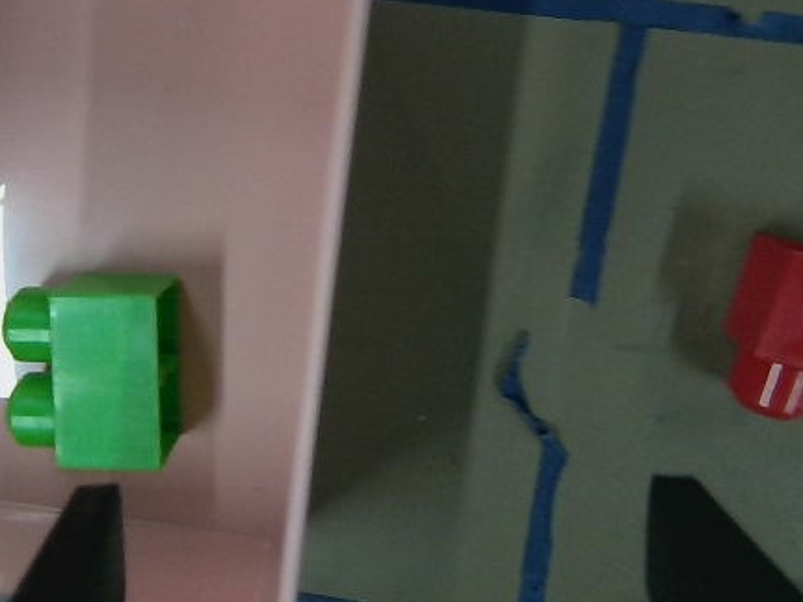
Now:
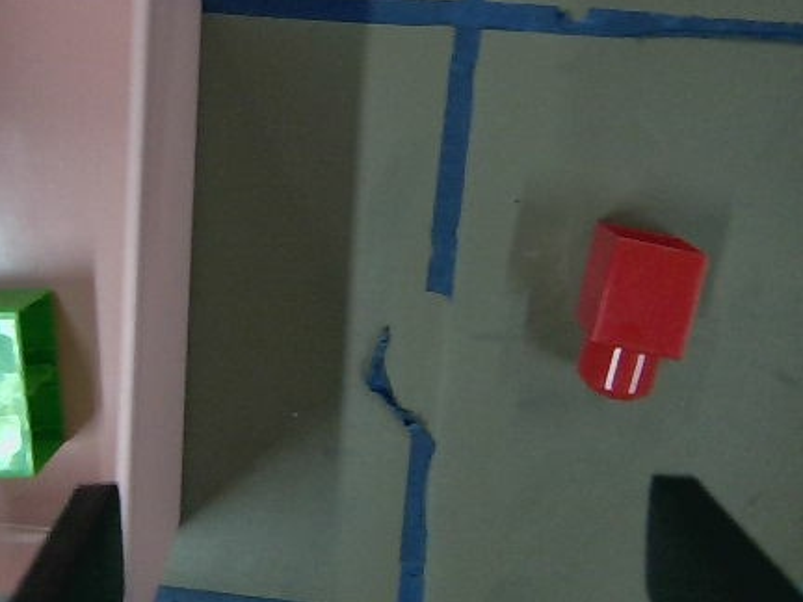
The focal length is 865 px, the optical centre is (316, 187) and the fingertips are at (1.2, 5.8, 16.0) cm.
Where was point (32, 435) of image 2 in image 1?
[161, 428]
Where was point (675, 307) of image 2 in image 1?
out of view
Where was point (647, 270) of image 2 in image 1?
out of view
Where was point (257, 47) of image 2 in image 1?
[409, 34]
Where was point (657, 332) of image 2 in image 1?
out of view
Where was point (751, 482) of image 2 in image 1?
out of view
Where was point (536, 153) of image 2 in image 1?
[696, 159]
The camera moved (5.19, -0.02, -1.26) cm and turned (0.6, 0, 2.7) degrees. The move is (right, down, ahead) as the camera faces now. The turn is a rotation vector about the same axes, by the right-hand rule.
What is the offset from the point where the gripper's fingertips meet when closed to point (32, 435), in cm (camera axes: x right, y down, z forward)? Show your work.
Match in image 1: (161, 428)
Lens distortion: small
Corrected for the turn = (161, 428) rotated by (-0.6, 0, -2.7) degrees = (172, 445)
Parallax in x = 172 - 32 = 140 px
Pixels from centre = 172 - 316 = -144 px
Depth = (focal length * move right - pixels from centre * move ahead) / parallax = (865 * 5.19 - (-144) * (-1.26)) / 140 = (4489.35 - 181.44) / 140 = 4307.91 / 140 = 30.8 cm
Right of the camera = (x - centre x) * depth / focal length = (32 - 316) * 30.8 / 865 = -10.1 cm
Down from the camera = (y - centre y) * depth / focal length = (435 - 187) * 30.8 / 865 = 8.8 cm
Offset = (right, down, depth) - fingertips = (-10.1, 8.8, 30.8) - (1.2, 5.8, 16.0) = (-11.3, 3.0, 14.8) cm
Would the fingertips close on that exact spot? no
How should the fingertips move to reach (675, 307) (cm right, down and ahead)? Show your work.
Match in image 1: out of view, so can't triangulate
Depth by eye: about 28.7 cm
Right of the camera = (x - centre x) * depth / focal length = (675 - 316) * 28.7 / 865 = 11.9 cm
Down from the camera = (y - centre y) * depth / focal length = (307 - 187) * 28.7 / 865 = 4.0 cm
Offset = (right, down, depth) - fingertips = (11.9, 4.0, 28.7) - (1.2, 5.8, 16.0) = (10.7, -1.8, 12.7) cm
Would the fingertips close on that exact spot? no
